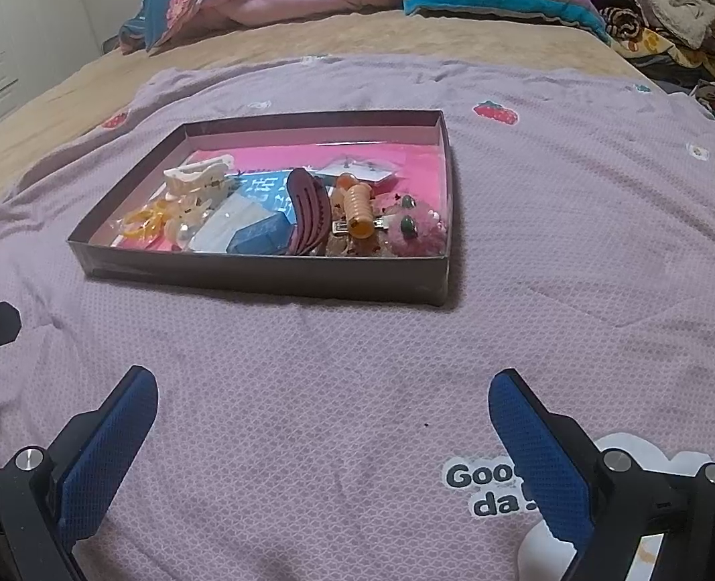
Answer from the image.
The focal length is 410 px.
### is point (165, 54) further away than 81 cm from cam
Yes.

### is point (382, 403) further away than 14 cm from cam
Yes.

### is point (315, 431) further away than 30 cm from cam
No.

### is point (511, 352) further away than 30 cm from cam
No.

### is point (281, 542) further away than 30 cm from cam
No.

### is point (15, 108) further away than 70 cm from cam
Yes.

### how far away is point (200, 33) from the camera in this shot
Round it.
114 cm.

### Measure how far point (382, 403) and point (15, 108) are from each other. Round it.
266 cm.

